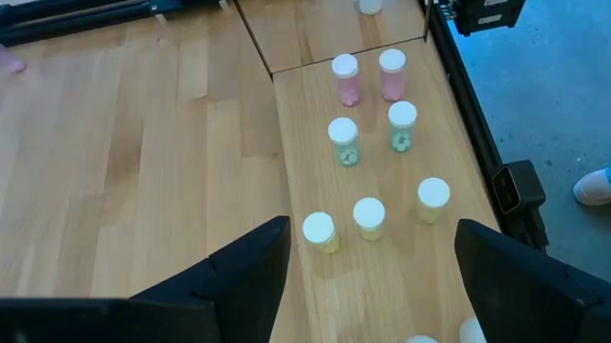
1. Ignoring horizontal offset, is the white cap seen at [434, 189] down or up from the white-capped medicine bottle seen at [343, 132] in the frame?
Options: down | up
down
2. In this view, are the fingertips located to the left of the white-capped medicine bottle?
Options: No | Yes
No
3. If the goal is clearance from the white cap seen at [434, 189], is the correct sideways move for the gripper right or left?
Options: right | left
left
